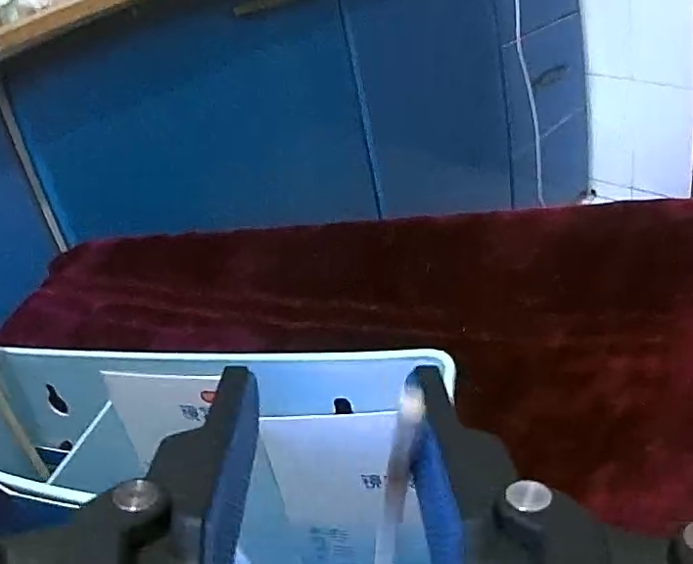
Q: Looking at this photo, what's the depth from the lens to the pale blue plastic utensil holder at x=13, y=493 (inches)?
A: About 5.6 inches
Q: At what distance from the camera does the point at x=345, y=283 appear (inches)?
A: About 15.7 inches
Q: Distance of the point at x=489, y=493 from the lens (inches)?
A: About 3.3 inches
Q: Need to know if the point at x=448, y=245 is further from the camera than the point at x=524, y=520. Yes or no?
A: Yes
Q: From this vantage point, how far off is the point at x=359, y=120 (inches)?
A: About 34.0 inches
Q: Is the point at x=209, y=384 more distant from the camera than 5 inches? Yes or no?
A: Yes
